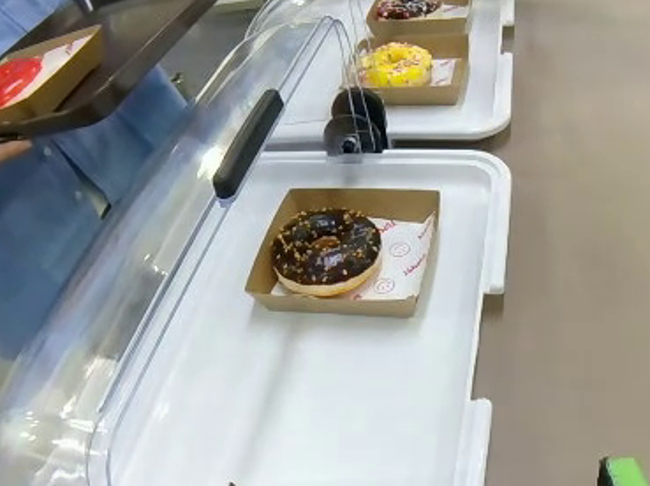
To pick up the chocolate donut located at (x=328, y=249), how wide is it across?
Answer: about 9.0cm
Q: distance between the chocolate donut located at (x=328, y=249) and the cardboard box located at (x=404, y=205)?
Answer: about 8.7cm
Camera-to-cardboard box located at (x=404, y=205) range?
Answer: about 56.4cm
